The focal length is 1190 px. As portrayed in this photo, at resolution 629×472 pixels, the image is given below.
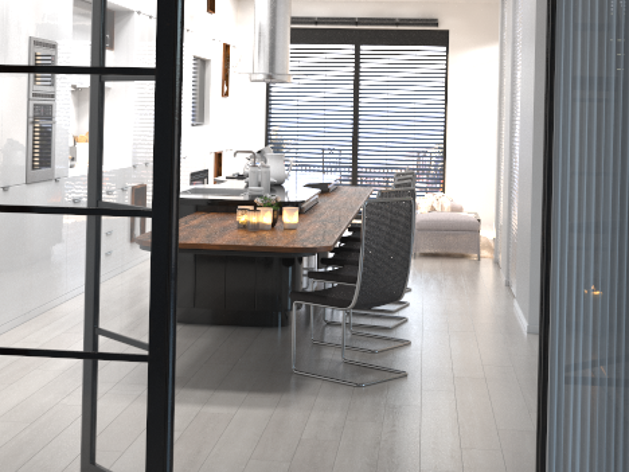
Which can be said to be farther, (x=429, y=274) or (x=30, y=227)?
(x=429, y=274)

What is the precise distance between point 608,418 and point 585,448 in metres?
0.12

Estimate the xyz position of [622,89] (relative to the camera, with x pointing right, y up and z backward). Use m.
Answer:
(1.00, 0.48, -3.88)

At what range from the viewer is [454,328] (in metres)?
8.47

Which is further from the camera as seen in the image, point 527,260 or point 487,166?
point 487,166

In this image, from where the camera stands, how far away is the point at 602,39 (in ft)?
12.7

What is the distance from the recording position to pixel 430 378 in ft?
22.5

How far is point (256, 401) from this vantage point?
20.3 feet

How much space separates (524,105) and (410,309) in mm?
1776

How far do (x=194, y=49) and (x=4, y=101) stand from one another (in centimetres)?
951

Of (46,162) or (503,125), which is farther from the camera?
(503,125)

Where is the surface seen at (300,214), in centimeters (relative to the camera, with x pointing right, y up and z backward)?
(-10, 15, -811)

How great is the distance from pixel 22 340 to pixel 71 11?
1.22 meters

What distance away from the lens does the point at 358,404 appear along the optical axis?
6.22 meters

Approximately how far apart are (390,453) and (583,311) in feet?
5.42

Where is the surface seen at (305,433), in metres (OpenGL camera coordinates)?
(-0.04, -0.90, -5.62)

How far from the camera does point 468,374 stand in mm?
7003

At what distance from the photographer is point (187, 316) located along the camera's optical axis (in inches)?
328

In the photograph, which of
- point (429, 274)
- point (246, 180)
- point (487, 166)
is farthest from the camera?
point (487, 166)

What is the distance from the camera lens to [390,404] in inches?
246

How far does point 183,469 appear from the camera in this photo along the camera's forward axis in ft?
16.4

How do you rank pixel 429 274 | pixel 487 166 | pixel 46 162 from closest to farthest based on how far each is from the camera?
1. pixel 46 162
2. pixel 429 274
3. pixel 487 166

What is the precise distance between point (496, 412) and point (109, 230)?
2616 mm
